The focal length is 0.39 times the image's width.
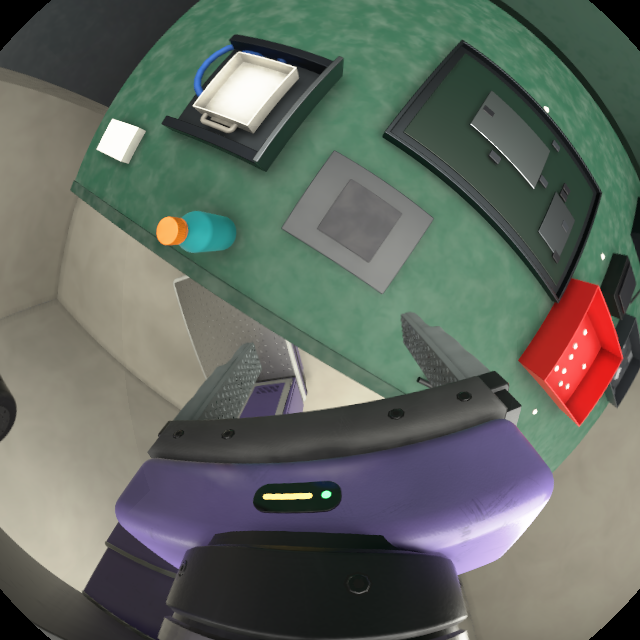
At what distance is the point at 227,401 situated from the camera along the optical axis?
0.127 m

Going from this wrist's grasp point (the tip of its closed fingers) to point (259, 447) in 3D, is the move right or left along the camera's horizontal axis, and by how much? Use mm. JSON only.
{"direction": "left", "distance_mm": 23}

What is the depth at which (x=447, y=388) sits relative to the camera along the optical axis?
0.067 m

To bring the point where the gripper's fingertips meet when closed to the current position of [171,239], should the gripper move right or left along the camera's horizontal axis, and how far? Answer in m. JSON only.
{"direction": "left", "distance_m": 0.177}

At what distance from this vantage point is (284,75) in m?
0.293

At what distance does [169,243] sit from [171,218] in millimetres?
29

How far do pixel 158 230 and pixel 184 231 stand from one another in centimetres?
3.3

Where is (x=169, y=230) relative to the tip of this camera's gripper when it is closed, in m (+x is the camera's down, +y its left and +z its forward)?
(-0.121, 0.180, 0.058)

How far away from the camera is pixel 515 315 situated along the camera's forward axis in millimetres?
413

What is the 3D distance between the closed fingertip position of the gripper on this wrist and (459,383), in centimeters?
12.3

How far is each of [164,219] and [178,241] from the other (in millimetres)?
33

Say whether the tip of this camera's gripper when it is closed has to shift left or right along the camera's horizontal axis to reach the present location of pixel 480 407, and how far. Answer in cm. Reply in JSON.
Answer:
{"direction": "right", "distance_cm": 3.7}

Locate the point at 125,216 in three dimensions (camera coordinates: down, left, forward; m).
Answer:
(-0.216, 0.406, 0.384)

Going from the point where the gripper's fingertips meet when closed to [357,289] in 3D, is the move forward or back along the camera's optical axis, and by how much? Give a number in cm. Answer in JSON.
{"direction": "forward", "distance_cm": 23.1}

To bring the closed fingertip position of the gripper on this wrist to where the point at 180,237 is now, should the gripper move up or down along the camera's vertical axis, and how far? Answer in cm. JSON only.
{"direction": "up", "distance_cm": 11.4}

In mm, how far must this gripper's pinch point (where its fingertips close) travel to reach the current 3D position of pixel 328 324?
252

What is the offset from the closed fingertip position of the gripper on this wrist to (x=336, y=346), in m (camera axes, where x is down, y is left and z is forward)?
(0.030, -0.023, 0.262)

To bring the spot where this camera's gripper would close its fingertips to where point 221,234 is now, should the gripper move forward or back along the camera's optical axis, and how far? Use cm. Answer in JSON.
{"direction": "forward", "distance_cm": 15.1}

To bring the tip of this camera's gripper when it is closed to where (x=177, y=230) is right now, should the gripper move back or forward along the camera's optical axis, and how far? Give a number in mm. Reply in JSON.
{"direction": "forward", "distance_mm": 58}

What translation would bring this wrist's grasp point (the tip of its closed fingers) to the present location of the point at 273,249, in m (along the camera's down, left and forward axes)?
(-0.134, 0.083, 0.218)
